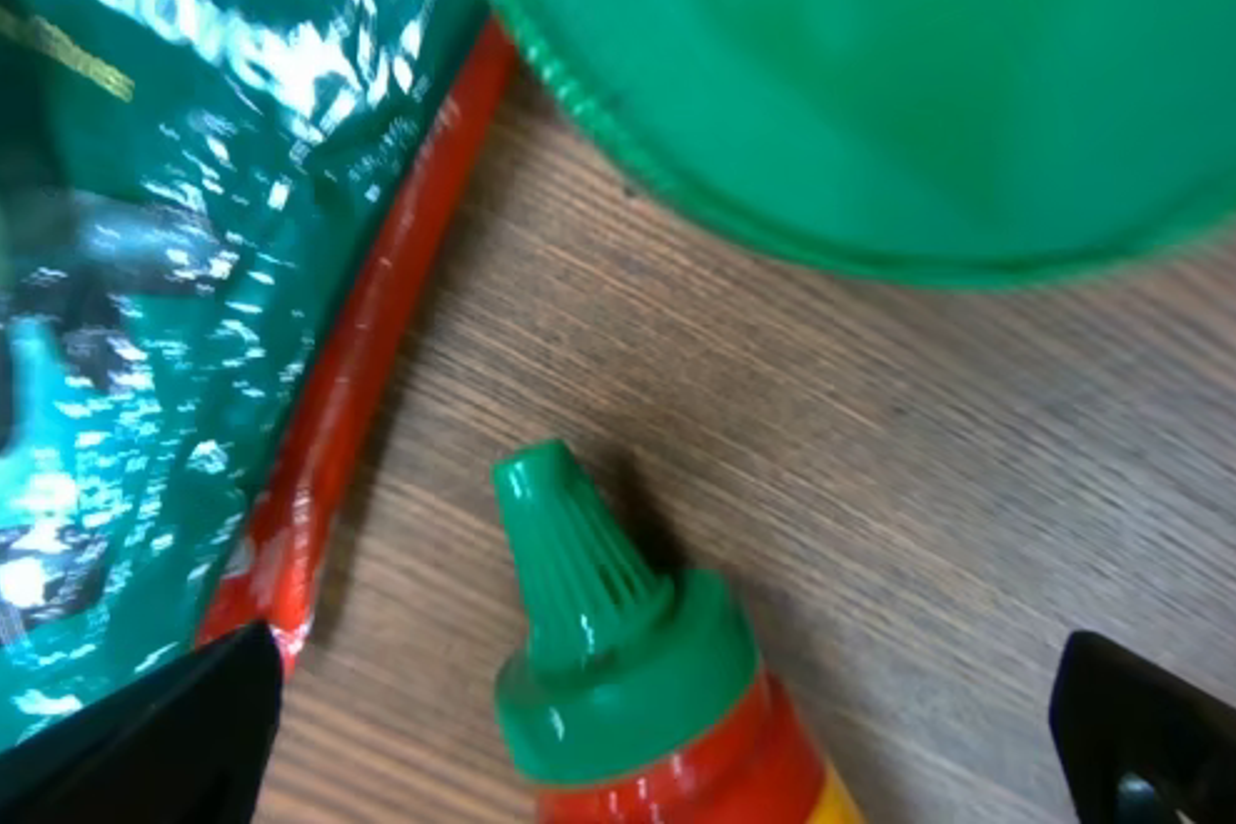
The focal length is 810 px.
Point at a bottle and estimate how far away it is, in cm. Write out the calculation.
Position in the image: (655, 735)
Endpoints: (508, 741), (740, 608)
Size in pixels = √((740 - 508)² + (741 - 608)²) = 267 px
Actual size ≈ 3.8 cm
Depth = focal length × actual size / size in pixels = 810 × 3.8 / 267 = 11.5 cm
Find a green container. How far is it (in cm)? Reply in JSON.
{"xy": [937, 103], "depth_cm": 12.7}
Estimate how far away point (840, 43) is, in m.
0.125
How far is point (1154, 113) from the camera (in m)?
0.127
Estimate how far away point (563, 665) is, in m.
0.113
